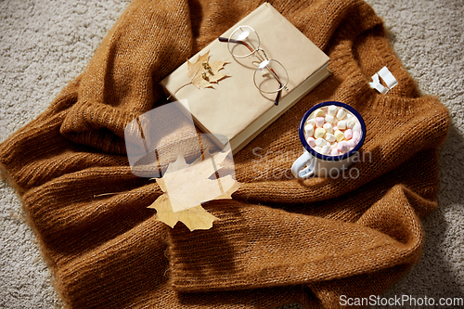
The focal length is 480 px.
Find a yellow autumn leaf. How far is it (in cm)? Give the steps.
Position in the image: (192, 190)
Edge pixels: (160, 220), (228, 153)
Span in the image = √((228 - 160)² + (220 - 153)²) = 95 px
Real span ≈ 13.9 cm
Distance from the camera = focal length × real span / span in the image = 480 × 13.9 / 95 = 70.2 cm
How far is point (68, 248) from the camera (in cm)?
70.8
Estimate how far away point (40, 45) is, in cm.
85.2
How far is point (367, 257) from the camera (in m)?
0.650
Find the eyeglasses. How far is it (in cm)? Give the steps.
Position in the image: (265, 66)
Edge pixels: (234, 31), (281, 92)
Span in the image = √((281 - 234)² + (92 - 31)²) = 77 px
Real span ≈ 11.8 cm
Distance from the camera = focal length × real span / span in the image = 480 × 11.8 / 77 = 73.6 cm
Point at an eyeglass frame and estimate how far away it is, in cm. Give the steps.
Position in the image: (260, 58)
Edge pixels: (232, 32), (287, 90)
Span in the image = √((287 - 232)² + (90 - 32)²) = 80 px
Real span ≈ 12.2 cm
Distance from the camera = focal length × real span / span in the image = 480 × 12.2 / 80 = 73.2 cm
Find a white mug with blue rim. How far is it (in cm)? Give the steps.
Position in the image: (321, 160)
Edge pixels: (303, 178), (355, 109)
Span in the image = √((355 - 303)² + (178 - 109)²) = 86 px
Real span ≈ 12.1 cm
Distance from the camera = focal length × real span / span in the image = 480 × 12.1 / 86 = 67.5 cm
